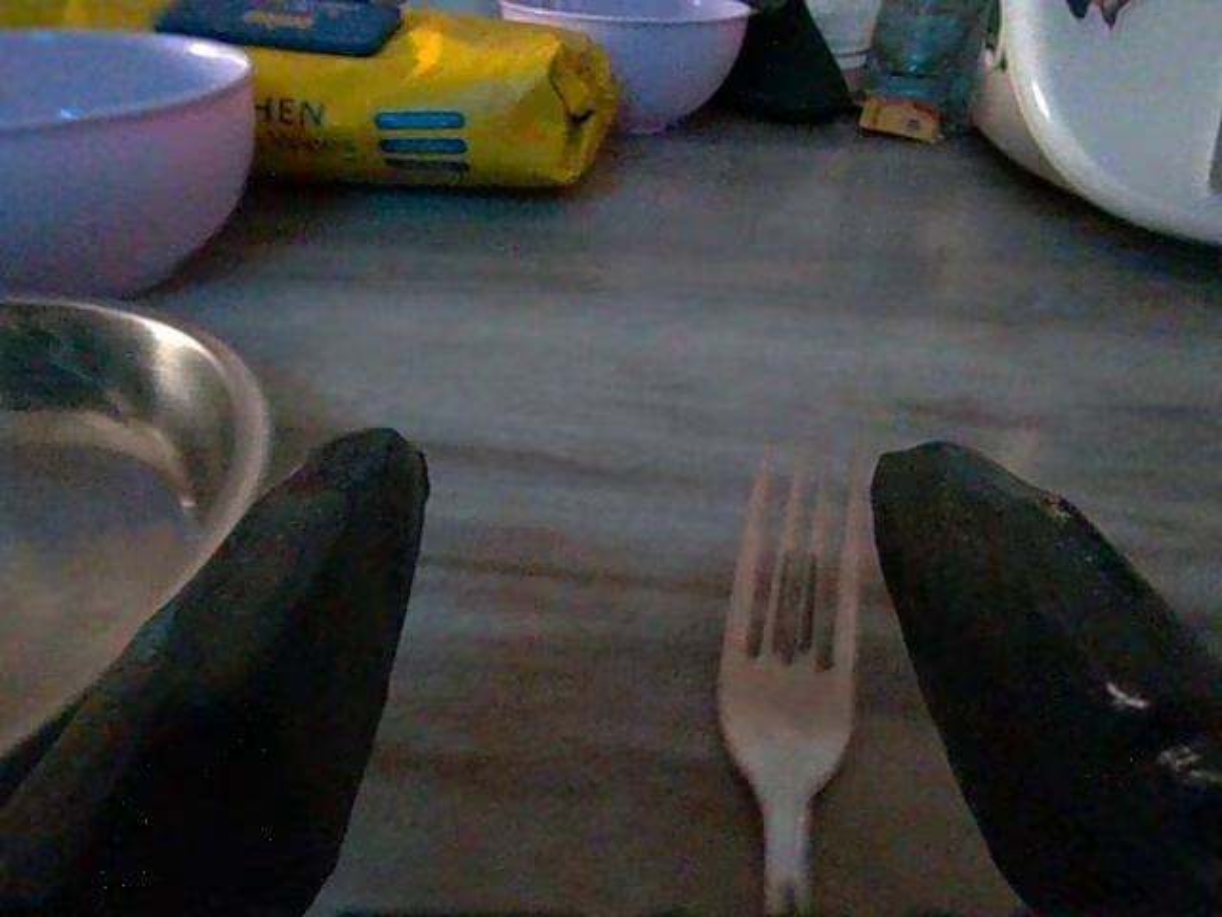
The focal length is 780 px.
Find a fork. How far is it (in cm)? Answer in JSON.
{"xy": [787, 648], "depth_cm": 13.7}
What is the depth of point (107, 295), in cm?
23.6
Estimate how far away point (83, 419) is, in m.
0.168
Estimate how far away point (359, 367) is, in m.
0.214
